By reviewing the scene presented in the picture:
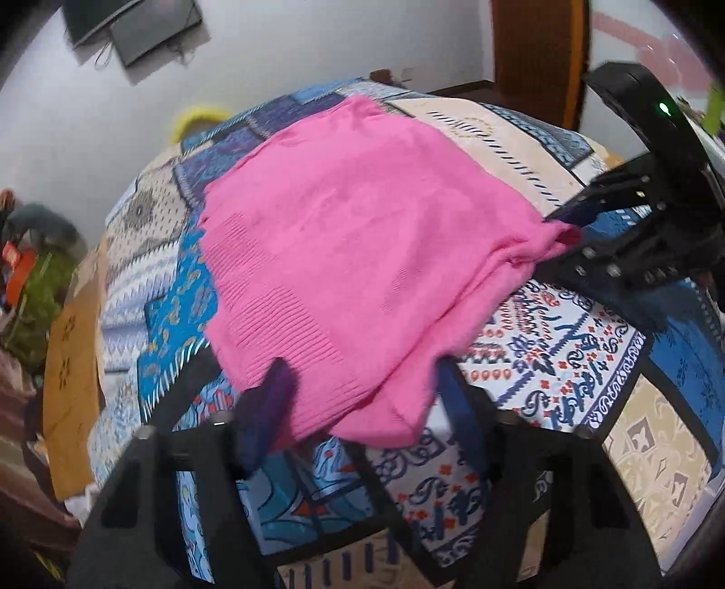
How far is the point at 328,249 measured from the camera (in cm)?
17.4

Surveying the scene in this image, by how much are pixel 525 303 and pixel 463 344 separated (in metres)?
0.052

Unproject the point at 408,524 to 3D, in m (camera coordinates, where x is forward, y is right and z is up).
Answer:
(0.075, 0.016, -0.085)

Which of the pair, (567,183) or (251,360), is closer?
(251,360)

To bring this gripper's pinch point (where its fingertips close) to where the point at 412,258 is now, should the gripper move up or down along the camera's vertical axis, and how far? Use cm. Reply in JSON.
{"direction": "up", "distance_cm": 5.5}

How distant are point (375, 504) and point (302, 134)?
1.186ft

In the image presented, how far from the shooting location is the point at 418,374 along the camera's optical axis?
11.3 cm

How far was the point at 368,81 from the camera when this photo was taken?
56.5cm

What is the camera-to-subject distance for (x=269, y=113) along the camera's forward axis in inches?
20.78

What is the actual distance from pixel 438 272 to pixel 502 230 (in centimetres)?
6.9

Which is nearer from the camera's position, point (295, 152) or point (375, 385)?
point (375, 385)

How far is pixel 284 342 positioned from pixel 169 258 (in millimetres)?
399

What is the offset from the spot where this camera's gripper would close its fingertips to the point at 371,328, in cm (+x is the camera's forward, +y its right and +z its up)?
(0.1, 0.4, 1.8)

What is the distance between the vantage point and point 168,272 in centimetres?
37.8

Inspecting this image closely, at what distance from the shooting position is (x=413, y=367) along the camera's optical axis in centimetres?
11.7

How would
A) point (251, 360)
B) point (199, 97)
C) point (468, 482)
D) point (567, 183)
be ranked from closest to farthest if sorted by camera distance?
point (468, 482) → point (251, 360) → point (567, 183) → point (199, 97)

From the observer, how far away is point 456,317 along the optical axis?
5.18 inches

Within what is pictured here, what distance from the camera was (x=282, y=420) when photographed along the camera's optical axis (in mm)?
104

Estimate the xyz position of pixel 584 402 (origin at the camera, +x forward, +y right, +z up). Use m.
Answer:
(0.089, 0.100, -0.049)

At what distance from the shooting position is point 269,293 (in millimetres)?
160

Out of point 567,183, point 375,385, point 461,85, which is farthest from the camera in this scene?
point 461,85

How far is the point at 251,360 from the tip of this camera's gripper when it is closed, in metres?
0.059

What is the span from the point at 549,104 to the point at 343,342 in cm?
219.6

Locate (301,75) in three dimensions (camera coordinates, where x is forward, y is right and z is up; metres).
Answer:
(1.100, -0.325, 1.130)

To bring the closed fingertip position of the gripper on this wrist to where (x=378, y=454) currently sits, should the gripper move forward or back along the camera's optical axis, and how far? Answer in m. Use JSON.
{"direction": "back", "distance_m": 0.033}

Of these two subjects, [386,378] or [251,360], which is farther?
[251,360]

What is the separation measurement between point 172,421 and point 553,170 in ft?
1.444
